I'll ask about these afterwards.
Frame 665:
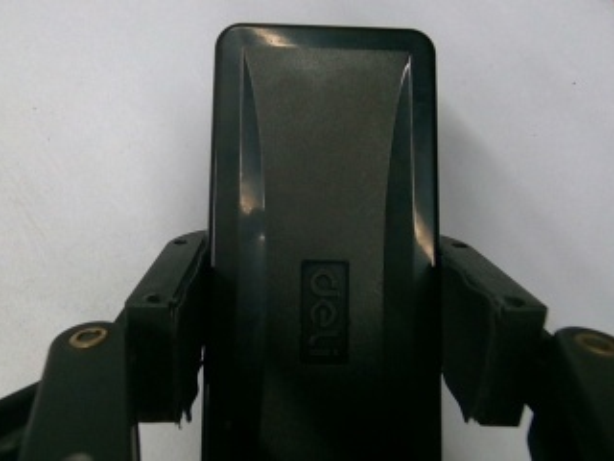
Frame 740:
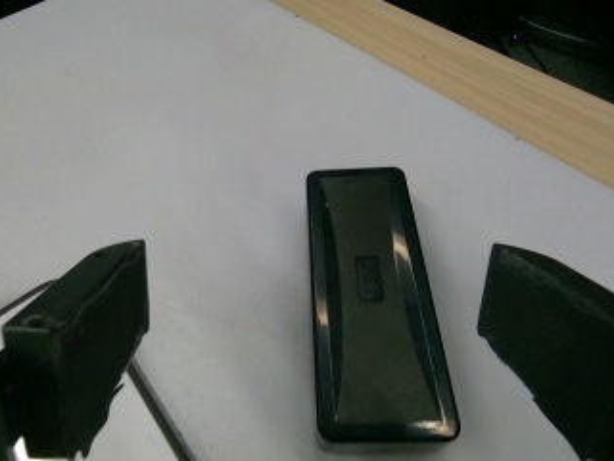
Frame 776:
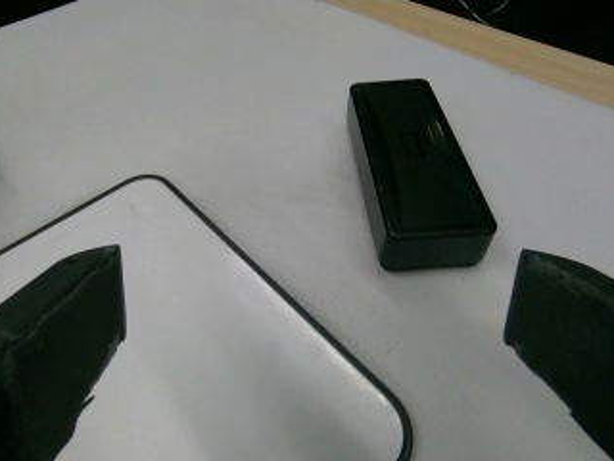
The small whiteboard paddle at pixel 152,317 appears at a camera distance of 18.6cm.
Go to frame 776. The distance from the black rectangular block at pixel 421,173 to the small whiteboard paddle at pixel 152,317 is 14.6cm.
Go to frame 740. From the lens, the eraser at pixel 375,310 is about 17.1cm away.
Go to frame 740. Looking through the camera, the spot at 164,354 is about 18.8cm away.
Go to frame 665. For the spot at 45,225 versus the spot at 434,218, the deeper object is the spot at 45,225.
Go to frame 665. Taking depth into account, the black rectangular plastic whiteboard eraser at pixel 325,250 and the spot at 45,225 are 10.2cm apart.
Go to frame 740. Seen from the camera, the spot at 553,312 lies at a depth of 7.9cm.
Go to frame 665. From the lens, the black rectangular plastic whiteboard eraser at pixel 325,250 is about 7.7cm away.
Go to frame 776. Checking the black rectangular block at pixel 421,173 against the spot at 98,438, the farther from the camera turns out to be the black rectangular block at pixel 421,173.
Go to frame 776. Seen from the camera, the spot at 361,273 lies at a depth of 20.7cm.
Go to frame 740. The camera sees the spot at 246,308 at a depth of 20.1cm.
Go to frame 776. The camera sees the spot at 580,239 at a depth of 22.1cm.
